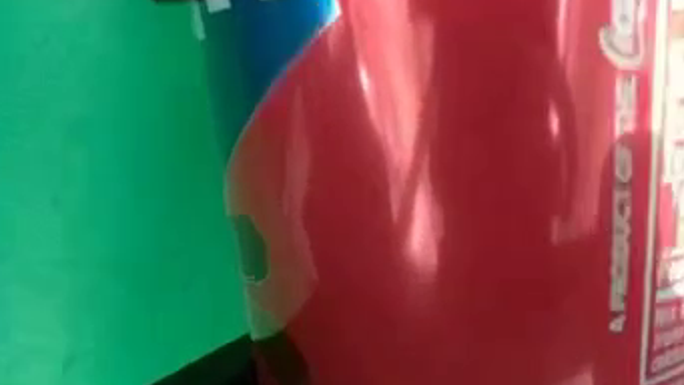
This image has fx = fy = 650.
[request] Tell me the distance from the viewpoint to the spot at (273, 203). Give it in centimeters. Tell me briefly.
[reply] The distance between the lens and the spot at (273, 203) is 7.2 cm.
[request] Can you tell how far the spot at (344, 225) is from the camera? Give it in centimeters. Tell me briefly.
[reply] The camera is separated from the spot at (344, 225) by 6.7 cm.
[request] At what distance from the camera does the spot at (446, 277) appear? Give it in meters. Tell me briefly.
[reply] Measured from the camera, the spot at (446, 277) is 0.065 m away.
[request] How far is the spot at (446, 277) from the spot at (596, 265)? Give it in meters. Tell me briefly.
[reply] The real-world distance between the spot at (446, 277) and the spot at (596, 265) is approximately 0.015 m.
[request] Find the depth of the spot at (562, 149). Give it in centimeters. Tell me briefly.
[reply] The spot at (562, 149) sits 6.1 cm from the camera.
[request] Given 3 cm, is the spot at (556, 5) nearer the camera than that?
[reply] Nope
